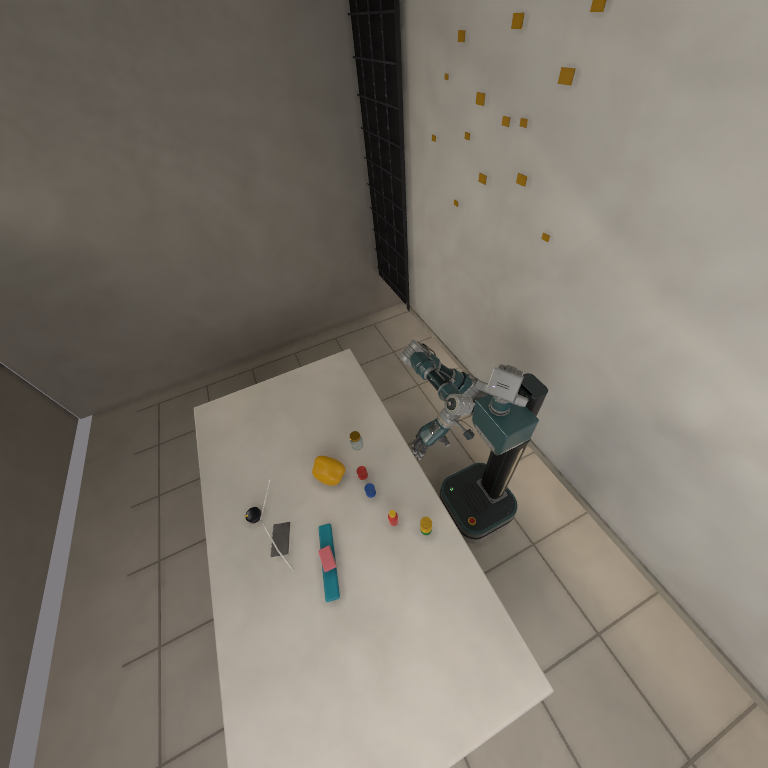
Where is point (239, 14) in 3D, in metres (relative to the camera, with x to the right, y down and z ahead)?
(-0.816, -2.088, 1.856)

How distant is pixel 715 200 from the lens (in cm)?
83.6

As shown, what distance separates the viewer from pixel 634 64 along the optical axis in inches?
34.68

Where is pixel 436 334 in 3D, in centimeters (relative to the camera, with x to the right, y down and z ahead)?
(43.0, -40.5, 269.1)

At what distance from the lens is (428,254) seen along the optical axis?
2.306m

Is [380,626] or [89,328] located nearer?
[380,626]

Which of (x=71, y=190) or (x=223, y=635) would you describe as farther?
(x=71, y=190)

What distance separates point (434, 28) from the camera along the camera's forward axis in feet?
4.828

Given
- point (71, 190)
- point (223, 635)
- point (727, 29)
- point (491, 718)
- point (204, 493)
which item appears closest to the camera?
point (727, 29)

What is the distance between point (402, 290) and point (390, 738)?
2779mm

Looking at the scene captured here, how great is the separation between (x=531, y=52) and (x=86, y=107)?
7.653 ft

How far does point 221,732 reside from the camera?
5.423ft

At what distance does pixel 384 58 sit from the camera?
1.869 m

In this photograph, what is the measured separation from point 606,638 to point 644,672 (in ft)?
0.612

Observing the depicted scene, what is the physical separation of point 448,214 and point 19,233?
2680mm

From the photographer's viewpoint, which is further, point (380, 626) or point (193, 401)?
point (193, 401)

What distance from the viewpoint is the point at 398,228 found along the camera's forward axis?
2.576m

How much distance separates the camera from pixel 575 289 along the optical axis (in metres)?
1.316

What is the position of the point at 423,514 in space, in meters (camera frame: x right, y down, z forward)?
(0.180, 0.594, 1.495)

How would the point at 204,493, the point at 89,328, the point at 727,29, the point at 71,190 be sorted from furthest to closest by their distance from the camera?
the point at 89,328 → the point at 71,190 → the point at 204,493 → the point at 727,29

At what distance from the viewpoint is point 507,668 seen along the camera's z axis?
1136mm

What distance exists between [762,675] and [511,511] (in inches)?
40.97

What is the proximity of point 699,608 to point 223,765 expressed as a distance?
7.459ft
